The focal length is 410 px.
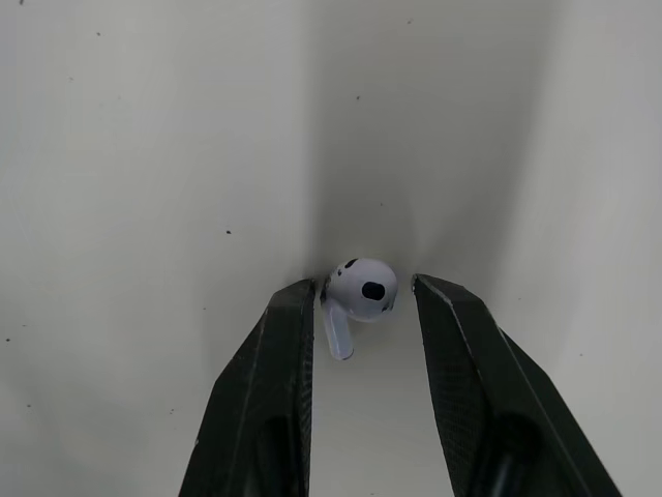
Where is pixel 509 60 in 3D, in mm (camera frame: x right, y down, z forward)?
(36, -39, 82)

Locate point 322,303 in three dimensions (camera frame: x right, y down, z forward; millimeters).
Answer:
(-3, 13, 99)

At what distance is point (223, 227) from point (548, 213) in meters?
0.077

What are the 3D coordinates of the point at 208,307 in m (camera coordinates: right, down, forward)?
(-0.031, 0.014, 0.101)

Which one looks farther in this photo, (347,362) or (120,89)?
(347,362)

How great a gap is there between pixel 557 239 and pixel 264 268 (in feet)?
0.238

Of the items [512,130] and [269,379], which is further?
[512,130]

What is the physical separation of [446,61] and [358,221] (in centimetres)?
3.8

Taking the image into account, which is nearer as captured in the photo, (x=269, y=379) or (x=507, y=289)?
(x=269, y=379)

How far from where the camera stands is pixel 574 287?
0.105 meters

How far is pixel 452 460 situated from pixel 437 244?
4.7 cm

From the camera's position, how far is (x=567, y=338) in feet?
0.367

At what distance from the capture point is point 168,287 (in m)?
0.098

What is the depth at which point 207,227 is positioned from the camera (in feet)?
0.304

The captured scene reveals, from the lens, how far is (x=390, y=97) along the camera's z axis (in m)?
0.084

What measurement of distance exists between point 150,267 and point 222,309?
0.020 metres

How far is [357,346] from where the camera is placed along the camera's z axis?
0.349ft

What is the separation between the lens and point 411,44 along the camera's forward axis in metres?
0.080

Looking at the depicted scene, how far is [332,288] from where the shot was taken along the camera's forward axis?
0.316ft

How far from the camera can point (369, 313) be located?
94 millimetres

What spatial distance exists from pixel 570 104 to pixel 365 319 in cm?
6.5
